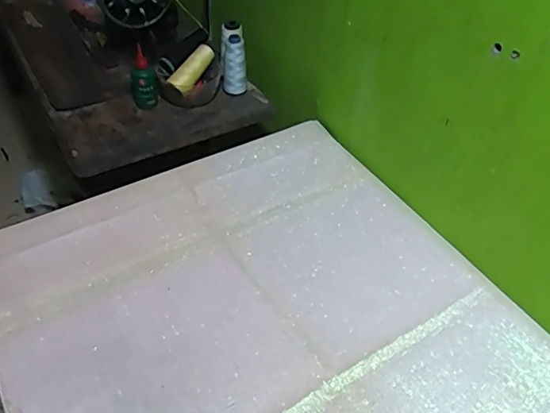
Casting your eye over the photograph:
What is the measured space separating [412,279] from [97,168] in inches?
21.75

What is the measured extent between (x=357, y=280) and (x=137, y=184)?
0.376m

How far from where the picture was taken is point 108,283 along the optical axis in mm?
675

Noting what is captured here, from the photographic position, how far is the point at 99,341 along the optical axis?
613 millimetres

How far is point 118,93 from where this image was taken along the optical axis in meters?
0.994

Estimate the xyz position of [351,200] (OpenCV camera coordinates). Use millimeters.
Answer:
(122, -10, 807)

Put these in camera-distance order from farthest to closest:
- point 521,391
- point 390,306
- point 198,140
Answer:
1. point 198,140
2. point 390,306
3. point 521,391

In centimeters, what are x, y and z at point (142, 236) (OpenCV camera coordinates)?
(-19.1, 4.3, 72.5)

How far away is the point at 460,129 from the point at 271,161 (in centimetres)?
31.4

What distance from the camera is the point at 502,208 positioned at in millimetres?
644

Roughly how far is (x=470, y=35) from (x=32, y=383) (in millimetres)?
655

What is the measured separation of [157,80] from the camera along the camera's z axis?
3.183ft

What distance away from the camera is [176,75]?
949 mm

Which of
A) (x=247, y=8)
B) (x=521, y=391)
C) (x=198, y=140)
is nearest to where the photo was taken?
(x=521, y=391)

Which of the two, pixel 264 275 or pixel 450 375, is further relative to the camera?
pixel 264 275

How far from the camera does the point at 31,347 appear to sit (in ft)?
2.004

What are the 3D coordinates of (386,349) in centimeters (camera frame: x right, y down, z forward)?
(13.7, 17.7, 62.0)

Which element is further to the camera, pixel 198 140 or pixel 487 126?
pixel 198 140

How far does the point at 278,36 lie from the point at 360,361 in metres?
0.660

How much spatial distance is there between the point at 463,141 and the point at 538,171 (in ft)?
0.355

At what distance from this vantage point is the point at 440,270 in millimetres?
718

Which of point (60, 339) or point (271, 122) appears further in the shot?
point (271, 122)

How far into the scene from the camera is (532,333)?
649 mm
